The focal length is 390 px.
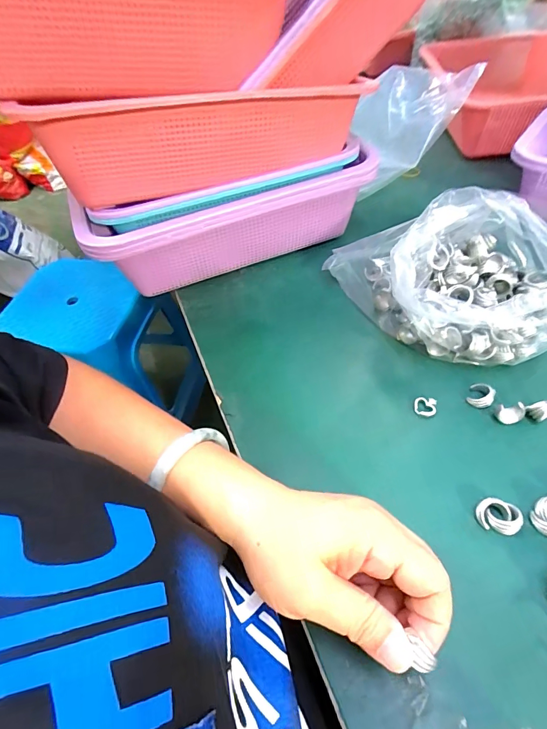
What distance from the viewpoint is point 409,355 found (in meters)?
0.34

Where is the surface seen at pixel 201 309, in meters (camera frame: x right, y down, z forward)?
(-0.075, -0.057, 0.408)

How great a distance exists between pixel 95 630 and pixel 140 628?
1.4 cm

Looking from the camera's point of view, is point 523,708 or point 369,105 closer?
point 523,708

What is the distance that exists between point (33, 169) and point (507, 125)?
240.3 cm

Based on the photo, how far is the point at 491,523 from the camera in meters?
0.25

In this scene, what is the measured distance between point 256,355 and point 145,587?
246mm

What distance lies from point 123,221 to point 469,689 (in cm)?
39.7

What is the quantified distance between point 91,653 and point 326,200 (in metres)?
0.39

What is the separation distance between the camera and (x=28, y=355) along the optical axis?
0.27 meters

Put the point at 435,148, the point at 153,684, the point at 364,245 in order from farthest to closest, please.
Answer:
1. the point at 435,148
2. the point at 364,245
3. the point at 153,684

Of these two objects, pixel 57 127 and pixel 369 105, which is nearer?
pixel 57 127

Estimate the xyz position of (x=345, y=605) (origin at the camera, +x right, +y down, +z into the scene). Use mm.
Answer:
(33, 110, 180)

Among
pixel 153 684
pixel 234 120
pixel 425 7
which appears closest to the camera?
pixel 153 684

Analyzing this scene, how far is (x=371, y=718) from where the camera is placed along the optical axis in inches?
7.69

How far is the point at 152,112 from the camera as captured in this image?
0.29 meters

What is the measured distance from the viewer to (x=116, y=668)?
112 millimetres

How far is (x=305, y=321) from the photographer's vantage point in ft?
1.25

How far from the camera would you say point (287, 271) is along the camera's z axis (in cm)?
43.2

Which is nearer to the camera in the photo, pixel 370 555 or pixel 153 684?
pixel 153 684

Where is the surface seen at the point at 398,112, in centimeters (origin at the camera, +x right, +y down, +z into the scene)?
(18.3, -36.7, 57.4)

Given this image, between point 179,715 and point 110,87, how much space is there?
356 millimetres

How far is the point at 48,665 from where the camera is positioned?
10.4cm
